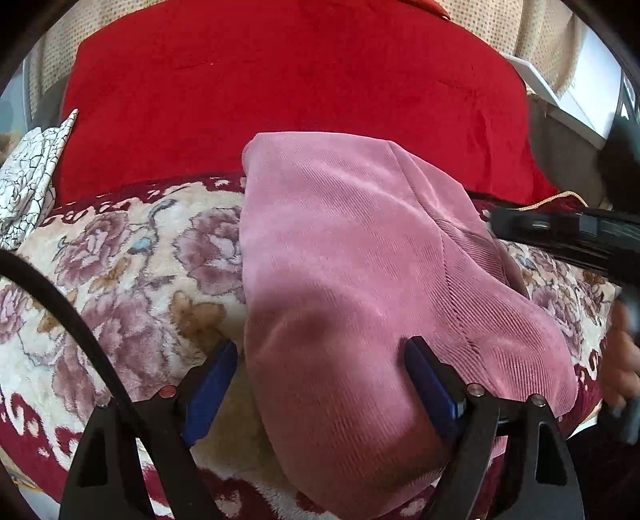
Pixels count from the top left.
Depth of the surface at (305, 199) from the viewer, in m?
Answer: 0.161 m
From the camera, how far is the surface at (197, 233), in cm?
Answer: 22.5 cm
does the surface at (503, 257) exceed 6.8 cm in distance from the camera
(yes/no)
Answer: yes
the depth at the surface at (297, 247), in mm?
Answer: 142 mm
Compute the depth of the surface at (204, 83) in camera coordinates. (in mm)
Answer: 312 mm
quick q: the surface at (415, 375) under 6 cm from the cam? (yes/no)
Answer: no
